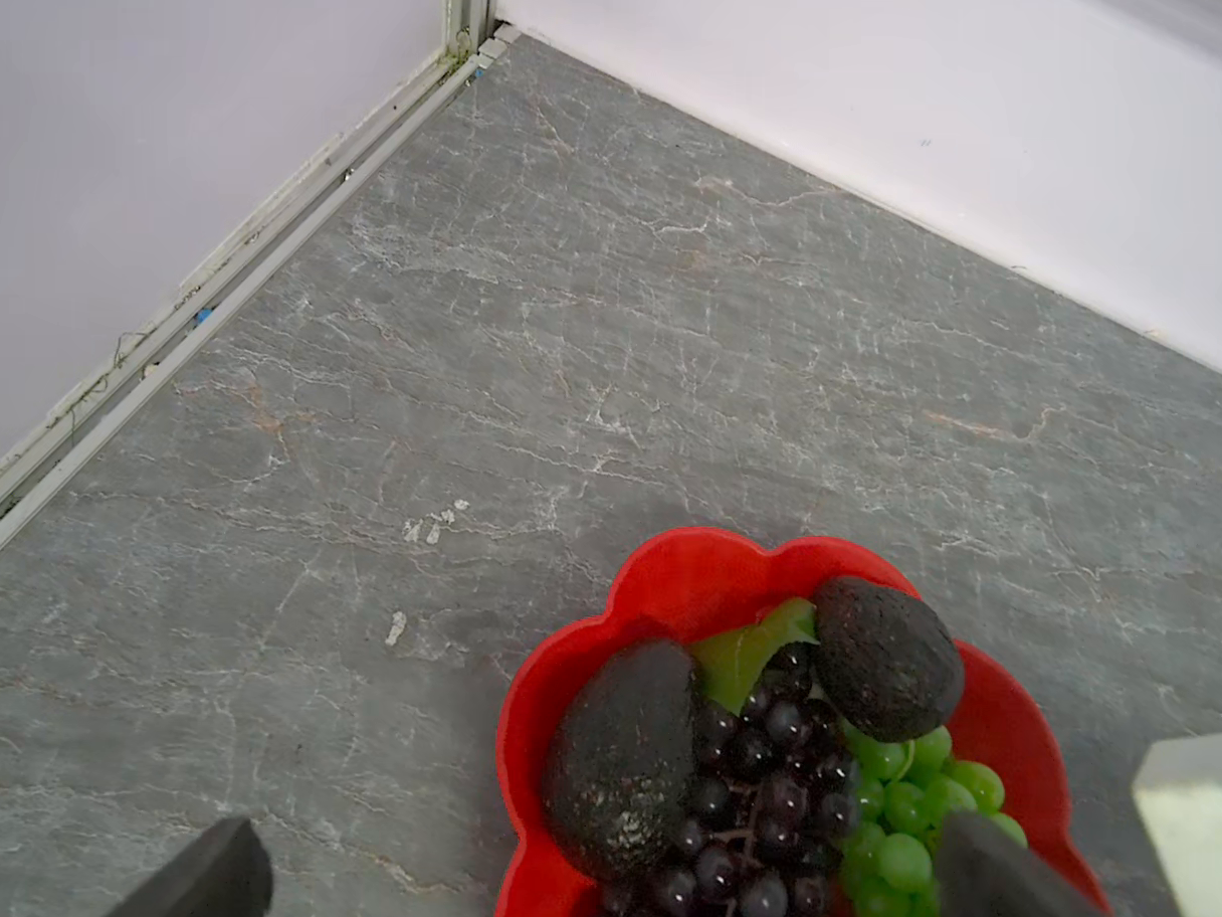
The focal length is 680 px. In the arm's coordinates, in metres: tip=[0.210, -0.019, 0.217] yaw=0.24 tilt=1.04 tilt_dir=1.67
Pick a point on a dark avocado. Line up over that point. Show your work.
Dark avocado: at (889, 669)
Where the gripper would land: (451, 906)
Error right in the image ≈ 0.147 m
Error up in the image ≈ 0.068 m
Image right, in the arm's axes = (cos(yaw), sin(yaw)) = (cos(0.24), sin(0.24)) = (0.971, 0.238)
Image up, in the arm's axes = (-sin(yaw), cos(yaw)) = (-0.238, 0.971)
Move = error right × image right + error up × image up = 0.147 × (0.971, 0.238) + 0.068 × (-0.238, 0.971) = (0.127, 0.101) m
Goal = tip + move = (0.210, -0.019) + (0.127, 0.101) = (0.337, 0.082) m
Length of the move = √(0.127² + 0.101²) = 0.162 m
Lined up to begin with (within 0.02 m)? 0.162 ≥ 0.02, so no
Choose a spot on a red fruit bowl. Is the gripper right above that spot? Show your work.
Red fruit bowl: at (695, 585)
Where the gripper would land: (451, 906)
Error right in the image ≈ 0.101 m
Error up in the image ≈ 0.122 m
Image right, in the arm's axes = (cos(yaw), sin(yaw)) = (cos(0.24), sin(0.24)) = (0.971, 0.238)
Image up, in the arm's axes = (-sin(yaw), cos(yaw)) = (-0.238, 0.971)
Move = error right × image right + error up × image up = 0.101 × (0.971, 0.238) + 0.122 × (-0.238, 0.971) = (0.069, 0.142) m
Goal = tip + move = (0.210, -0.019) + (0.069, 0.142) = (0.279, 0.123) m
Length of the move = √(0.069² + 0.142²) = 0.158 m
Lined up (within 0.02 m)? 0.158 ≥ 0.02, so no
